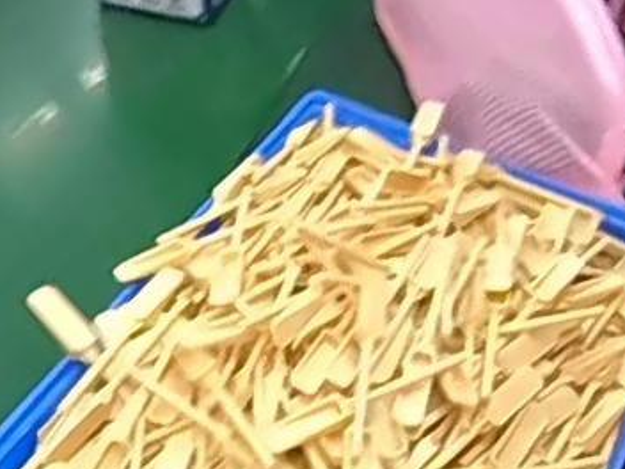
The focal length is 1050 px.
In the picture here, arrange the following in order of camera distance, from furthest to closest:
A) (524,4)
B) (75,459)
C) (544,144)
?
(524,4) → (544,144) → (75,459)

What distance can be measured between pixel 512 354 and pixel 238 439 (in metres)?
0.12

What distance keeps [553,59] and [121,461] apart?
0.34m

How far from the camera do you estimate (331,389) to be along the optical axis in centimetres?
42.9

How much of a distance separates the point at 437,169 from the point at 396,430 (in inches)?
7.00

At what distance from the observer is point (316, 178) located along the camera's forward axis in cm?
54.8

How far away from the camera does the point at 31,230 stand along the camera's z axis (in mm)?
1414

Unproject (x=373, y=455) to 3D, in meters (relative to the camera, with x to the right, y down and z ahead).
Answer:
(0.024, 0.087, 0.409)

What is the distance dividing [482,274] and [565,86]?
170 mm

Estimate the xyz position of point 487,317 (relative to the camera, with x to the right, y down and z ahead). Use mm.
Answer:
(78, 37, 461)

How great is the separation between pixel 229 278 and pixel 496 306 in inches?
4.67

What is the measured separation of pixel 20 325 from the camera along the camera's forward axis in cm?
145.9

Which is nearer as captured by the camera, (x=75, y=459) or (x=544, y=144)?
(x=75, y=459)

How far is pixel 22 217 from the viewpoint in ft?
4.63

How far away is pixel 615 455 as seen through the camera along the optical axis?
0.44 m

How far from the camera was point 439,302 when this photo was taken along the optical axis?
17.83 inches

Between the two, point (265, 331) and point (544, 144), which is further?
point (544, 144)

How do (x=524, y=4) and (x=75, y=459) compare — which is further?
(x=524, y=4)

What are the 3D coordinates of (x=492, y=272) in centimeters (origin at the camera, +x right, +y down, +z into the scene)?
(8.3, 1.8, 48.2)

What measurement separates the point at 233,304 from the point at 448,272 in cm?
9.7

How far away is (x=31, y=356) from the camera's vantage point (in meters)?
1.45

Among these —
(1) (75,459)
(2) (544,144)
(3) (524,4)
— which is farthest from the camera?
(3) (524,4)

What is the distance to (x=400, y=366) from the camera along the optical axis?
0.43m
